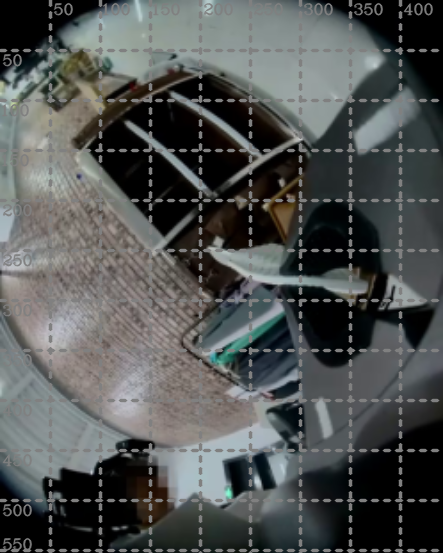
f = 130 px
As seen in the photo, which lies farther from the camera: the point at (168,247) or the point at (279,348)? point at (279,348)
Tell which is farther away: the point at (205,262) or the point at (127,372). point at (127,372)
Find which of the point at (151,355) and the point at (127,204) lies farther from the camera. point at (151,355)
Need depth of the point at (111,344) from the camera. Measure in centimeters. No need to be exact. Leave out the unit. 101
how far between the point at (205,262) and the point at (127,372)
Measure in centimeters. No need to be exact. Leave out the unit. 162
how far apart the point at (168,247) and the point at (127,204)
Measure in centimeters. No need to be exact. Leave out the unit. 25
